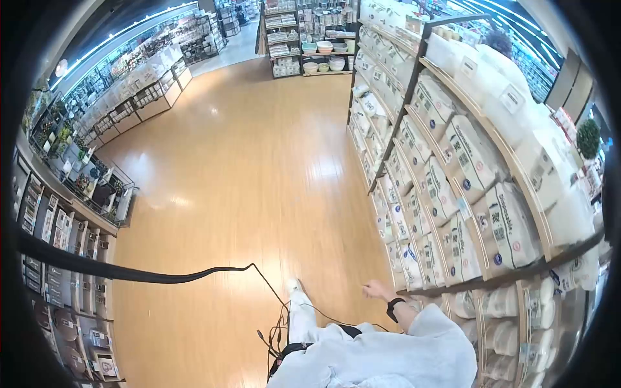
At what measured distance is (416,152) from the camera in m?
0.88

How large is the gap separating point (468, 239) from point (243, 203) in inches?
68.65

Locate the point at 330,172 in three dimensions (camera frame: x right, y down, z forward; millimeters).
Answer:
(145, -228, 1919)

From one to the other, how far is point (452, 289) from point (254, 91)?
3.16 meters

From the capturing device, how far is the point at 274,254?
60.31 inches

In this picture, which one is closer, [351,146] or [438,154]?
[438,154]

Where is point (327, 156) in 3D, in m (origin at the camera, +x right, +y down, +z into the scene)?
(0.120, -0.400, 1.994)

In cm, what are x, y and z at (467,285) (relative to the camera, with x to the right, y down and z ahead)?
(58.1, 34.1, 53.9)

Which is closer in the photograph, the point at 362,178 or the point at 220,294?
the point at 220,294

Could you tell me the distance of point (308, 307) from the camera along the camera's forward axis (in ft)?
3.51

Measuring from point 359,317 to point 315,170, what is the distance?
1.40 metres

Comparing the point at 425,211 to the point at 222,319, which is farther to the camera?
the point at 222,319

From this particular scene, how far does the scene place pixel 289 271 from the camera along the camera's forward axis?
1.48m

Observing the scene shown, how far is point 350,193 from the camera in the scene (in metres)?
1.82

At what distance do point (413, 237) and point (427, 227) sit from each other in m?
0.16

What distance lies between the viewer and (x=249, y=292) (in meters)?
1.45

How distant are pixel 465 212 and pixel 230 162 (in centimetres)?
210.3

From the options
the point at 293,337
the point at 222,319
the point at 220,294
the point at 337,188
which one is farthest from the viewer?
the point at 337,188

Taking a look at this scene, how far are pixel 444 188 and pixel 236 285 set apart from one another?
1605mm

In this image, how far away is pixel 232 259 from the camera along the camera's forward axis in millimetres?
1611

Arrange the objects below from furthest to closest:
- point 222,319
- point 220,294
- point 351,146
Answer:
point 351,146, point 220,294, point 222,319

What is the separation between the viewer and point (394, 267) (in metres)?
1.26

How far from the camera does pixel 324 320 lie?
1.29 m
